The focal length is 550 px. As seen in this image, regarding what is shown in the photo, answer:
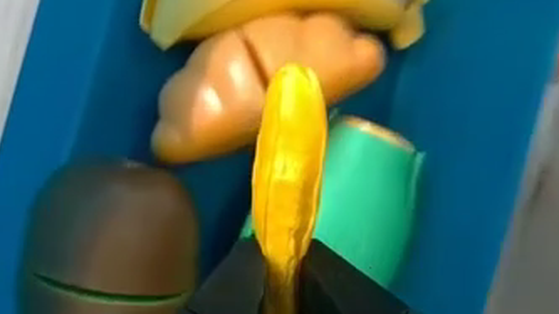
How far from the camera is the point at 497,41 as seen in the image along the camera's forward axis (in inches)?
7.35

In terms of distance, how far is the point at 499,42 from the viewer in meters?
0.19

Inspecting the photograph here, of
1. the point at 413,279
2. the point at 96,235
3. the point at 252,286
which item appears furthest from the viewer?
the point at 413,279

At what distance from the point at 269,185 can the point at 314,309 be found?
2.2cm

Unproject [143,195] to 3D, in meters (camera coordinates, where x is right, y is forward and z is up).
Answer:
(-0.037, 0.144, -0.010)

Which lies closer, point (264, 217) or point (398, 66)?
point (264, 217)

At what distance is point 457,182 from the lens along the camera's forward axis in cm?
17.9

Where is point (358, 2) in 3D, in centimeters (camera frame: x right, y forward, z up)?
(2.4, 17.2, 4.8)

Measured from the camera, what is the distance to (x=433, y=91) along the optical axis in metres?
0.19

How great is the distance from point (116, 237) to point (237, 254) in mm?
55

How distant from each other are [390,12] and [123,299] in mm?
119

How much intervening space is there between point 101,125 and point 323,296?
0.12m

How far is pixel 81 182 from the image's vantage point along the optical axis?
0.14 m

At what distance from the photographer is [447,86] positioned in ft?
0.62

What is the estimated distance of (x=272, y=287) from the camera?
3.66 inches

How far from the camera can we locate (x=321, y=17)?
16.8 centimetres

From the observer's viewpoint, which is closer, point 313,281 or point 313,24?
point 313,281

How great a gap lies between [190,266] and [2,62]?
92mm

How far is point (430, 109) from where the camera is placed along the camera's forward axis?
19.1cm

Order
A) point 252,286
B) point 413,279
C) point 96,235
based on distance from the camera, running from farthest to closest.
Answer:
point 413,279 > point 96,235 > point 252,286

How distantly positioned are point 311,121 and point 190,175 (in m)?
0.09

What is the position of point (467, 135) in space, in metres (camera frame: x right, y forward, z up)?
(0.061, 0.183, 0.007)

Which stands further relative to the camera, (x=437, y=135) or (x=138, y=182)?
(x=437, y=135)
